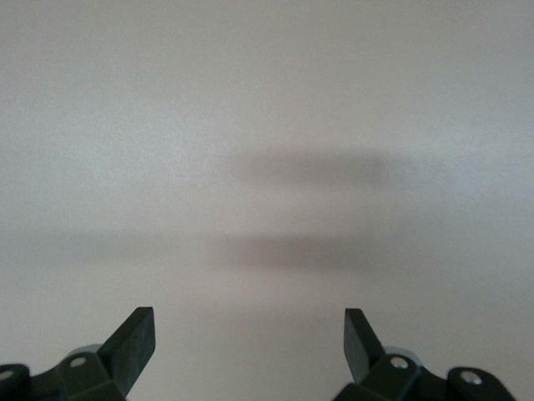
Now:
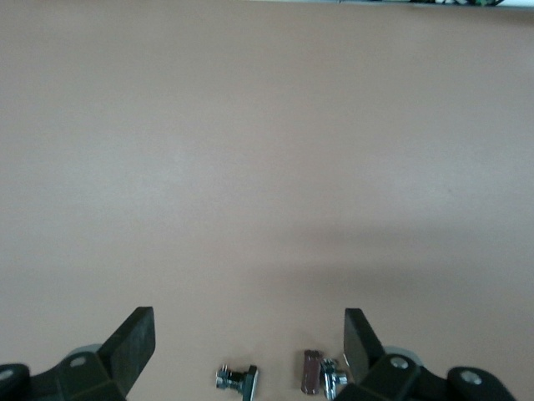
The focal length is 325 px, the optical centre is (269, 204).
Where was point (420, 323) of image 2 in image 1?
out of view
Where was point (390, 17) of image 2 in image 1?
out of view
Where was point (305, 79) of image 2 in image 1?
[330, 75]
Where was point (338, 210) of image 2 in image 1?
[369, 288]
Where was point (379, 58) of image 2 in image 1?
[457, 40]
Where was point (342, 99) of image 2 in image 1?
[389, 112]
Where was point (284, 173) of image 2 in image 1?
[287, 231]
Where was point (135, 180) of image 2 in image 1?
[46, 236]
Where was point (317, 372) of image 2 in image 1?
out of view
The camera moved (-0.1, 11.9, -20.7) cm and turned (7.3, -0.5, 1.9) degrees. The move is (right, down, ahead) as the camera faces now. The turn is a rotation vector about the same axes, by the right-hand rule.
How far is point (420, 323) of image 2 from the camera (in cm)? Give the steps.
Match in image 1: out of view, so can't triangulate
Depth by eye ≈ 53.8 cm
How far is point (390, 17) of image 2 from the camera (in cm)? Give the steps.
Match in image 1: out of view, so can't triangulate
Depth by eye ≈ 53.9 cm
